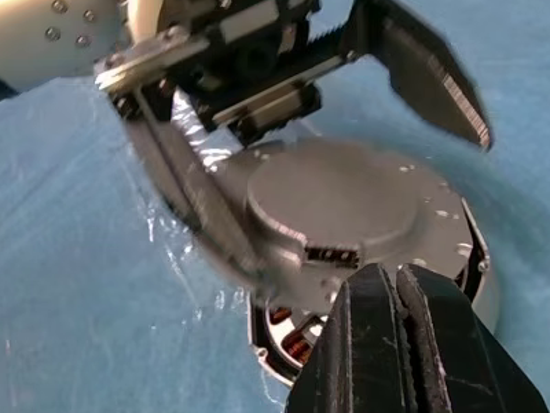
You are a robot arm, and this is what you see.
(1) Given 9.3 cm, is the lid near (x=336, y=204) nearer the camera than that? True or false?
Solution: False
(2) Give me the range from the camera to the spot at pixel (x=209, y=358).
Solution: I'd say 22.8 cm.
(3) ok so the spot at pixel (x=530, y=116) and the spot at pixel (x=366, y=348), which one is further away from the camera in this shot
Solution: The spot at pixel (x=530, y=116) lies farther out.
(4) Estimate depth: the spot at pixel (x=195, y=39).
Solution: It's roughly 17.0 cm from the lens.
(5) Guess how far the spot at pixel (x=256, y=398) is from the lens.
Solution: Roughly 20.4 cm.
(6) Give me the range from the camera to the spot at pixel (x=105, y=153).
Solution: 39.6 cm from the camera.
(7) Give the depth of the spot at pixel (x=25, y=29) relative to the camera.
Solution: I'd estimate 22.4 cm.
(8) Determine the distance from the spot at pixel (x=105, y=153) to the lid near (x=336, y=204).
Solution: Looks like 27.0 cm.
